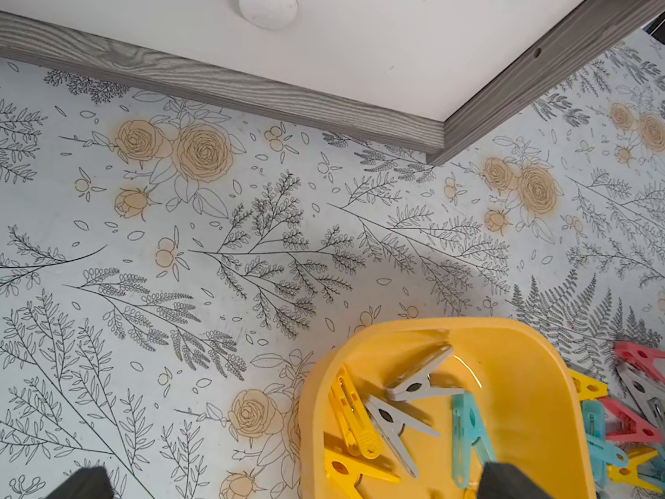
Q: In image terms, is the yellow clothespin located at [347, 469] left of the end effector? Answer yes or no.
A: no
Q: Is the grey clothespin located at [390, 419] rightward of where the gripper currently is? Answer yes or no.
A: yes
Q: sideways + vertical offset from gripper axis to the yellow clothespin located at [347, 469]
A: right: 1.4 inches, down: 5.2 inches
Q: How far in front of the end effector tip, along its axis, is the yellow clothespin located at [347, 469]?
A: 4.0 inches
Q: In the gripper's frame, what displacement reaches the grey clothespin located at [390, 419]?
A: right: 2.5 inches, down: 4.5 inches, forward: 4.8 inches
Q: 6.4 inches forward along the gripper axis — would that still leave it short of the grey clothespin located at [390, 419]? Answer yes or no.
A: no
